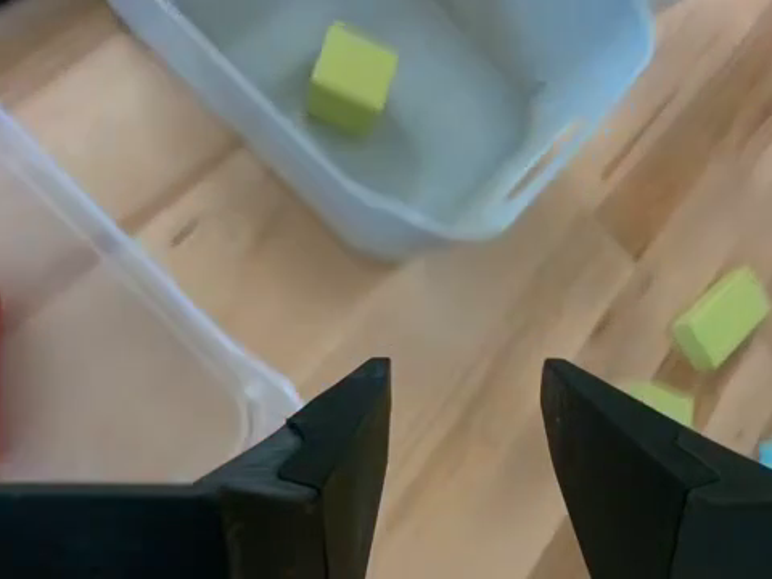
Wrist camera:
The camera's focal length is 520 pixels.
Q: Can I get the width of the yellow-green block at (354, 69) (inches)?
A: approximately 1.2 inches
Q: How far away from the viewer does the yellow-green block at (354, 69) sit (inches)?
A: approximately 8.5 inches
